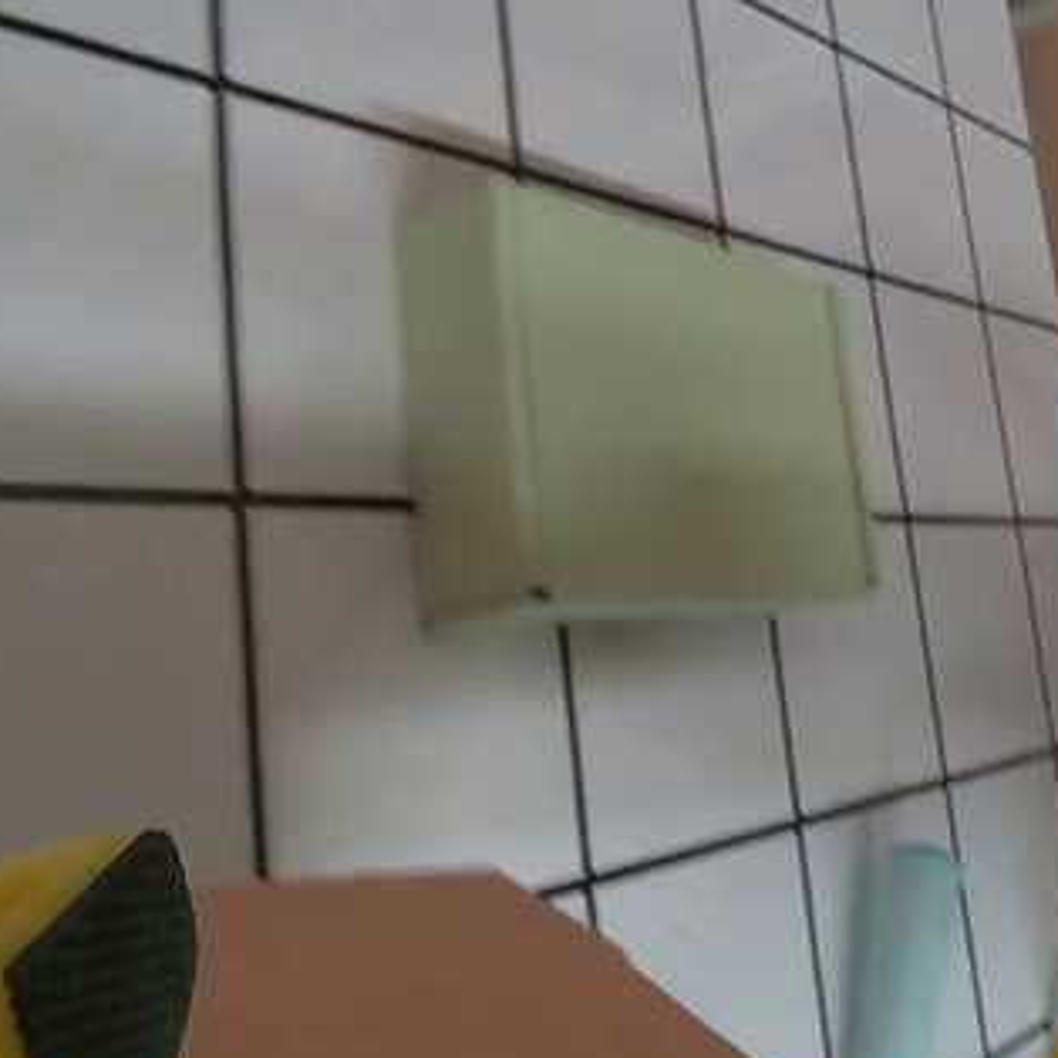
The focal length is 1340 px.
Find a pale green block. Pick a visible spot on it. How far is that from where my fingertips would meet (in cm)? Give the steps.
Where the fingertips would meet: at (637, 897), depth ≈ 9.4 cm
Pale green block: at (628, 389), depth ≈ 34.3 cm
Ahead = object depth − fingertip depth = 34.3 − 9.4 = 24.9 cm
Right of the fingertips ≈ 0.1 cm
Down from the fingertips ≈ -4.0 cm
Straight-line distance = √(ahead² + right² + down²) = √(24.9² + 0.1² + (-4.0)²) = 25.2 cm
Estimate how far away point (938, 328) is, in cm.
57.9
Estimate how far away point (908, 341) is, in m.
0.55
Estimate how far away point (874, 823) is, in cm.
45.8
